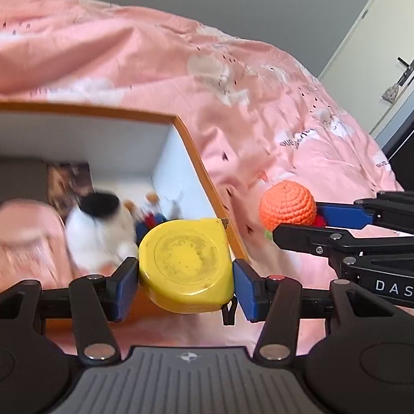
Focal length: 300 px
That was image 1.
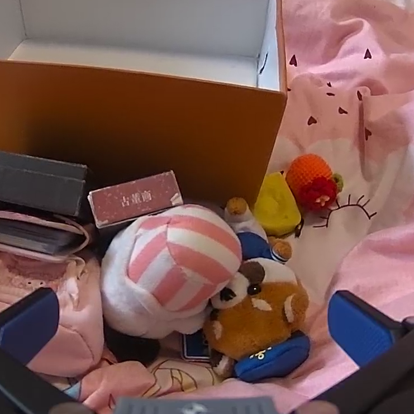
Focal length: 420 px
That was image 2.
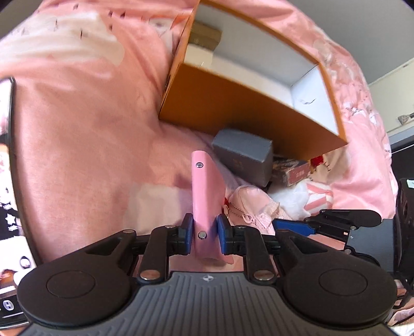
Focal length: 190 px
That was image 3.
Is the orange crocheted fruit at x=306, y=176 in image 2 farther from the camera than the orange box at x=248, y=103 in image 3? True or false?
True
